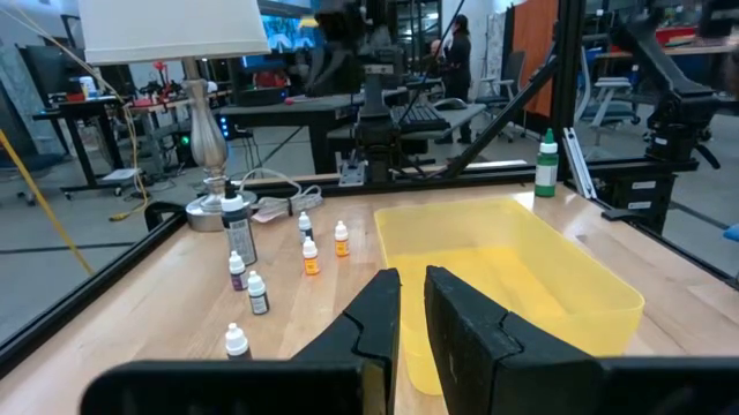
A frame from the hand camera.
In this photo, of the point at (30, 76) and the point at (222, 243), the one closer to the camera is the point at (222, 243).
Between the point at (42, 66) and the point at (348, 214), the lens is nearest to the point at (348, 214).
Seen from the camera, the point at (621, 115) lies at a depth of twelve feet.
